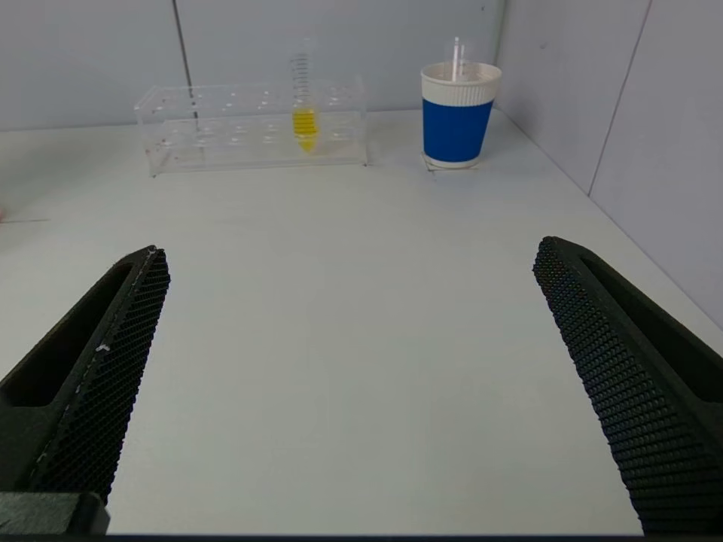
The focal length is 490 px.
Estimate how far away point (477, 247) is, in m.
0.395
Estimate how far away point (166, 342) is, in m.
0.322
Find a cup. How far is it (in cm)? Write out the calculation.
Pixel: (459, 100)
Edges: (461, 68), (461, 167)
Span in pixels = 167 - 68 = 99 px
Real span ~ 10.1 cm
Distance = focal length * real span / span in pixels = 490 * 10.1 / 99 = 50.0 cm
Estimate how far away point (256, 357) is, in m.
0.307
